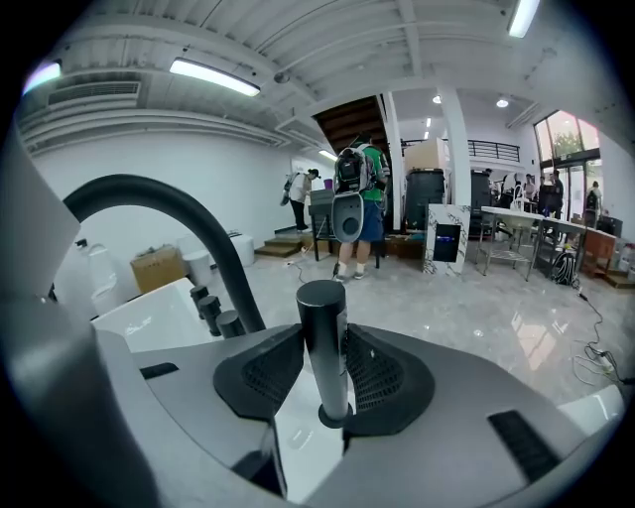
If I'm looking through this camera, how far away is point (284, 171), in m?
3.743 m
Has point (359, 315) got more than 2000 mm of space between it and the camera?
no
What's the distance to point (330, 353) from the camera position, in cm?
8.7 cm
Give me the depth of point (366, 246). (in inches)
61.0 in
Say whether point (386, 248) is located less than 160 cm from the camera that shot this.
no
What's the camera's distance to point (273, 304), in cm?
137.6 cm
